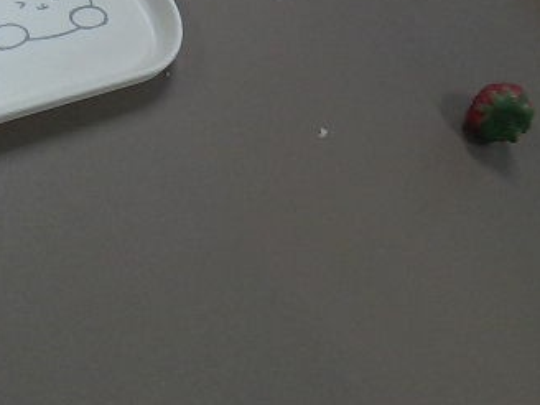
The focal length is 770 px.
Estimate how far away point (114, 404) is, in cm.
28.1
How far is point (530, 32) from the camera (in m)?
0.478
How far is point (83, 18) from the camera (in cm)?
34.6
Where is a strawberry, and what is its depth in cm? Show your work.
Pixel: (499, 114)
Edges: (498, 84), (498, 140)
Size in pixels = 140 - 84 = 56 px
True size ≈ 2.9 cm
Distance from the camera = focal length · true size / size in pixels = 770 · 2.9 / 56 = 39.9 cm
